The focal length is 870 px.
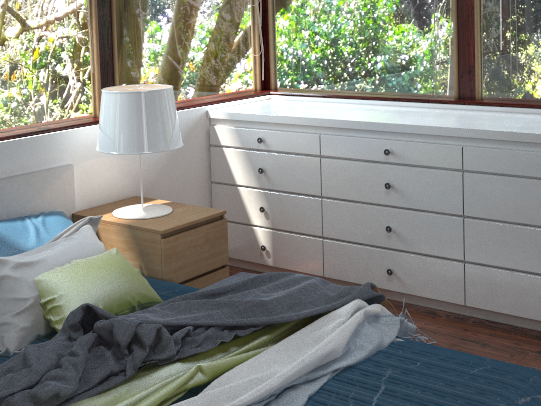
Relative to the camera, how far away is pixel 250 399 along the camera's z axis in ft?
8.37

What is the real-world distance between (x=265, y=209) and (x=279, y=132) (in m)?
0.44

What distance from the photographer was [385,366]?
2.93m

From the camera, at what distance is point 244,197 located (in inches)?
191

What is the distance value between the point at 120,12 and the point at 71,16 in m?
0.33

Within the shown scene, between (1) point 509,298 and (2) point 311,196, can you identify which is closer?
(1) point 509,298

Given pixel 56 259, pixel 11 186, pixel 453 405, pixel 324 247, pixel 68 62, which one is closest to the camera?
pixel 453 405

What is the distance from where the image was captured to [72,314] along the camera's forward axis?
288 cm

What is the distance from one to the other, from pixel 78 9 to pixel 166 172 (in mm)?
996

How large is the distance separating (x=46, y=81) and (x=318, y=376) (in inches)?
83.4

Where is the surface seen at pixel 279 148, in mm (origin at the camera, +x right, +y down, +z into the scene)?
(48, -290, 4624)

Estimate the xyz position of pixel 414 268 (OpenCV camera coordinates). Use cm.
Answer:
(69, 30, 428)

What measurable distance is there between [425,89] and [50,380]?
2.90 meters

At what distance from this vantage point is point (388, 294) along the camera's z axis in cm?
444

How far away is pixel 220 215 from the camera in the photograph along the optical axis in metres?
4.11

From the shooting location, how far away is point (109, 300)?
330cm

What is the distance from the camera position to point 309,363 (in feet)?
9.05

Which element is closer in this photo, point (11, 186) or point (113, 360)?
point (113, 360)

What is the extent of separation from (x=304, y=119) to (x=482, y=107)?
92cm

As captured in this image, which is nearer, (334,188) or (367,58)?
(334,188)

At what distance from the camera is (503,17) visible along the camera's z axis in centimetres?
447

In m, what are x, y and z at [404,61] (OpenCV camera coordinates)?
(0.76, -0.79, 4.87)

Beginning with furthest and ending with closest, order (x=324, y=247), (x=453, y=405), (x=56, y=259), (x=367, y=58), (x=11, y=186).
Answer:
(x=367, y=58) > (x=324, y=247) > (x=11, y=186) > (x=56, y=259) > (x=453, y=405)
